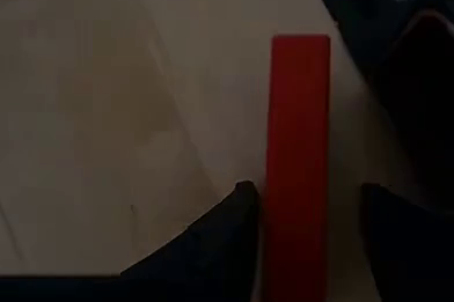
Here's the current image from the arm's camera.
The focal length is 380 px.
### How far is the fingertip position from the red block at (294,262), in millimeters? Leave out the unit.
23

